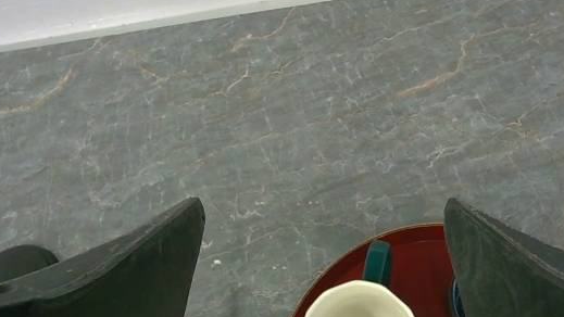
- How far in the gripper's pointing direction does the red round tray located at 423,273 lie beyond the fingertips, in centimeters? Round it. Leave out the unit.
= 9
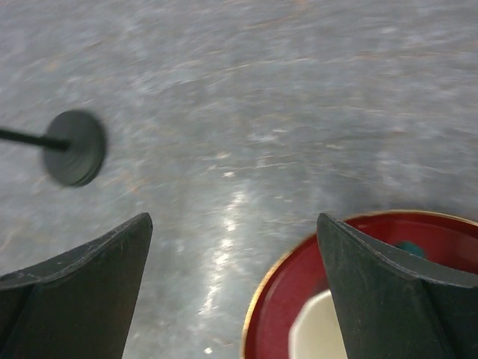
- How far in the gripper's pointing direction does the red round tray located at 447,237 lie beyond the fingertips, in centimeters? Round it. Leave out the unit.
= 5
